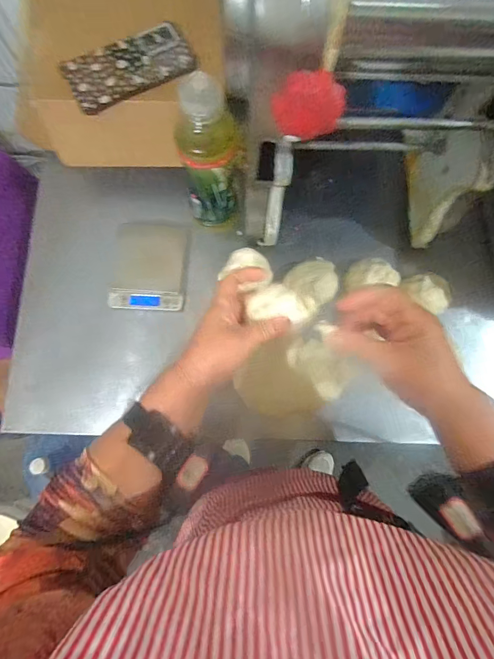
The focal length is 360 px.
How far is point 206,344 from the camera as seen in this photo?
1.118 ft

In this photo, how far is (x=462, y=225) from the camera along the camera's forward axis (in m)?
0.579

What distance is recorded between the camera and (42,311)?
0.526 meters

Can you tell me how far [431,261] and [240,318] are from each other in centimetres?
42.5

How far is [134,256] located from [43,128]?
0.679 feet

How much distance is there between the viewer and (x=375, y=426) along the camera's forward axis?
497 mm

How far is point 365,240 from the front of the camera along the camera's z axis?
1.842 feet

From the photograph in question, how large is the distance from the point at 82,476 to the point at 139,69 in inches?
19.82

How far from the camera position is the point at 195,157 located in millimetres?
399

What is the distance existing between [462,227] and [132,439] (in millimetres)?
581

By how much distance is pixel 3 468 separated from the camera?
4.340ft

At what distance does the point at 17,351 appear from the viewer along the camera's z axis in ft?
1.676

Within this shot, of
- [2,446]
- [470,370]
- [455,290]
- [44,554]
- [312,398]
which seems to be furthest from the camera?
[2,446]

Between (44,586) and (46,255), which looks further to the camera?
(46,255)

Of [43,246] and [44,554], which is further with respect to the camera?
[43,246]

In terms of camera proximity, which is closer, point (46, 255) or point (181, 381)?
point (181, 381)

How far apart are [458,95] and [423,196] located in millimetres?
117

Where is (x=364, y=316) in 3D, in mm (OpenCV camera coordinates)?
(104, -11, 320)

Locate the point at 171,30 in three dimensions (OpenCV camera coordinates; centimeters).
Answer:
(-10.4, -41.2, 49.7)

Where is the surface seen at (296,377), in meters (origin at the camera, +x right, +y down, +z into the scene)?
(0.063, 0.061, 0.461)

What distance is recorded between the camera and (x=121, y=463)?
312 mm

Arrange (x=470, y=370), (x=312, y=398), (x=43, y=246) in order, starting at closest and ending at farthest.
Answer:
1. (x=312, y=398)
2. (x=43, y=246)
3. (x=470, y=370)

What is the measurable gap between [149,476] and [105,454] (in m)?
0.042
